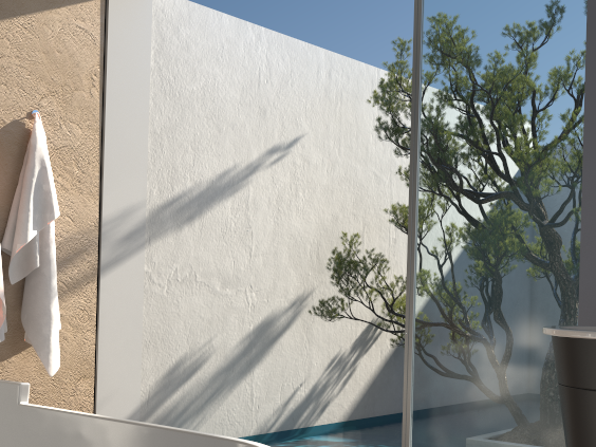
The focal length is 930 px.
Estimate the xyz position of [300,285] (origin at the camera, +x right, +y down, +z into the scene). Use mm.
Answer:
(21, 486, 7257)

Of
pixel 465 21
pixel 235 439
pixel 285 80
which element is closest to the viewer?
pixel 235 439

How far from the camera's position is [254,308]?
6.85m

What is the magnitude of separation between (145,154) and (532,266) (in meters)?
3.00

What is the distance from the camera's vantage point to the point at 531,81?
4.01 meters

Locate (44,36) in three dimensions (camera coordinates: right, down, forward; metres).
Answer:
(-1.46, -1.07, 5.58)

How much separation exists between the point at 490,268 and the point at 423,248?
1.20ft

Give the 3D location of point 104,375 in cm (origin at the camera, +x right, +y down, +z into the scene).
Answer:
(-120, 94, 581)

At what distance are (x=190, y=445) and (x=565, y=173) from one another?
2.00 metres

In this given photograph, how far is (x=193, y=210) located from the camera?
643 centimetres

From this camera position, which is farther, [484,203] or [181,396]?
[181,396]

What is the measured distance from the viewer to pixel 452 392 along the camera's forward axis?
13.6 ft

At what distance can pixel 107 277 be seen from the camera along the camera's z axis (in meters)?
5.85

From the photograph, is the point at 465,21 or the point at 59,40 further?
the point at 59,40

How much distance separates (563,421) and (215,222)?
385 centimetres

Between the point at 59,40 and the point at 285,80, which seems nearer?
the point at 59,40

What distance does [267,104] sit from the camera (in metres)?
7.02

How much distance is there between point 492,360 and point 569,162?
0.91 meters

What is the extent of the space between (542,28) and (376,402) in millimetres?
4664

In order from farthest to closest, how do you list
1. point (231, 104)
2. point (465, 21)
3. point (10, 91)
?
point (231, 104) > point (10, 91) > point (465, 21)

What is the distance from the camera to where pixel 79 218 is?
18.8 feet

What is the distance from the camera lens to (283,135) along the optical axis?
7149 mm

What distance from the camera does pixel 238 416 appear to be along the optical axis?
6695 millimetres
